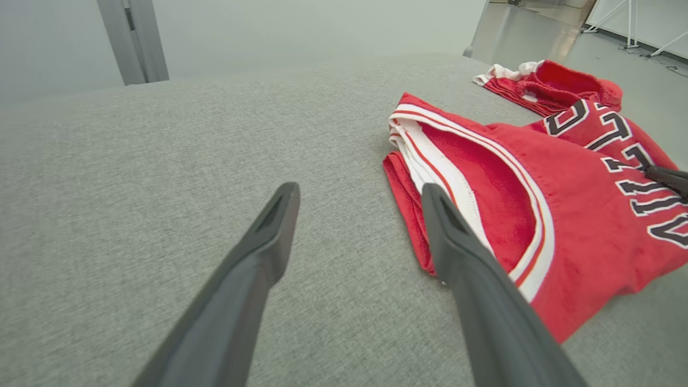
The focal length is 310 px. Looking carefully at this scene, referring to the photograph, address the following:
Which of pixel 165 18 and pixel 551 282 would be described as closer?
pixel 551 282

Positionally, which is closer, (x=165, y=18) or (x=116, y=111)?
(x=116, y=111)

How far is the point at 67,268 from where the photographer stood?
5.83 inches

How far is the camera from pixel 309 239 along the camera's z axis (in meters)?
0.18

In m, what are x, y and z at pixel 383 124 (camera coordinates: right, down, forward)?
(0.038, -0.065, 0.282)

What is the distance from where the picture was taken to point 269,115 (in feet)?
0.88

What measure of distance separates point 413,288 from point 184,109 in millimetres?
238

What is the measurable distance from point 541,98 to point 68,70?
71.4cm

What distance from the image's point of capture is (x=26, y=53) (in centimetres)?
43.4

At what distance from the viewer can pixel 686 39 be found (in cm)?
226.0

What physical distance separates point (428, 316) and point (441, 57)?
1.607 ft

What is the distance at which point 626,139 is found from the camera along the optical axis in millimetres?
224

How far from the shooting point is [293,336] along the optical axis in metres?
0.14

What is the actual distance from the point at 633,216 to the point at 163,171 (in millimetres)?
315

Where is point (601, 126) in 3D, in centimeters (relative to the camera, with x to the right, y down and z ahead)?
(20.9, -5.4, 23.2)

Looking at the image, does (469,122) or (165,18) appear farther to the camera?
(165,18)

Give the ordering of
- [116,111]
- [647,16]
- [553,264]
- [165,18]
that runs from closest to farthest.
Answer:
[553,264]
[116,111]
[165,18]
[647,16]

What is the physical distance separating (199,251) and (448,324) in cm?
13.5

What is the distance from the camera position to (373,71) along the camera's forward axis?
398 mm

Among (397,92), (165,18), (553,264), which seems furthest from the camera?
(165,18)

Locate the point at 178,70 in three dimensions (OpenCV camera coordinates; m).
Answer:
(-0.319, -0.238, 0.577)

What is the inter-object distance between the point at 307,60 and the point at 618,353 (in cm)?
72.9

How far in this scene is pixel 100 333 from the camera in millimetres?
131
